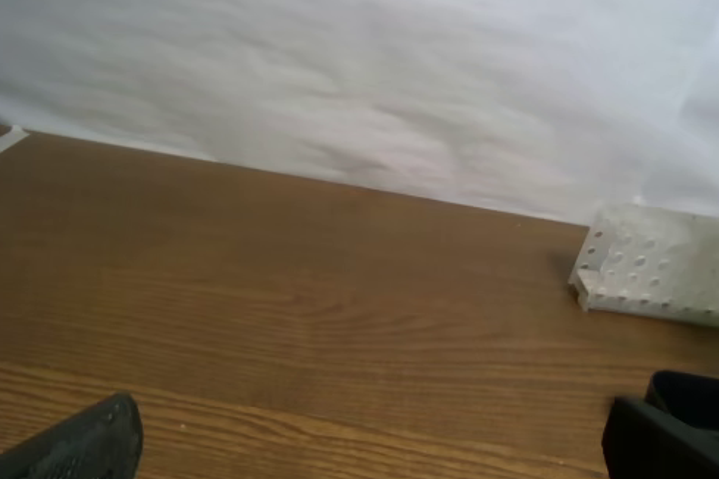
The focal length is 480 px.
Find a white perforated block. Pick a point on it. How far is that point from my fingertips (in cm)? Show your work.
Where the fingertips would meet: pixel (370, 425), depth ≈ 9.6 cm
White perforated block: pixel (671, 265), depth ≈ 44.2 cm
Forward = object depth - fingertip depth = 44.2 - 9.6 = 34.6 cm
Right of the fingertips ≈ 28.2 cm
Down from the fingertips ≈ -2.1 cm
Total distance = √(forward² + right² + down²) = √(34.6² + 28.2² + (-2.1)²) = 44.7 cm
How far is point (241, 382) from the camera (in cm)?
32.5
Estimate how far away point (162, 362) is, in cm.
33.1
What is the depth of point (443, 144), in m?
0.603
